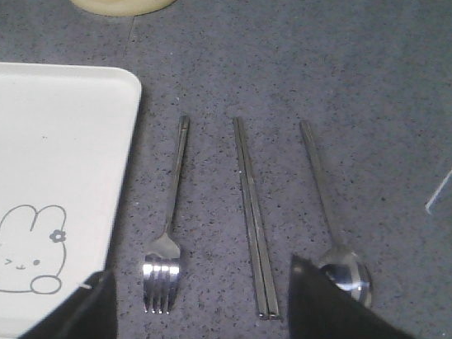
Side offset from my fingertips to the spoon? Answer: right by 98 millimetres
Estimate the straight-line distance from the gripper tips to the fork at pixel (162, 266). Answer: approx. 175 millimetres
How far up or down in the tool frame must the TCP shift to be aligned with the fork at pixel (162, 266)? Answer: down by 83 millimetres
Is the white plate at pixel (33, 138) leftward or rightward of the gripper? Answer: left
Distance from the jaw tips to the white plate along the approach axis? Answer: approx. 255 millimetres
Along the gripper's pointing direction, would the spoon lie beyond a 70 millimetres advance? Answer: yes
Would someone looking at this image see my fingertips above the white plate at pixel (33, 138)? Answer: no
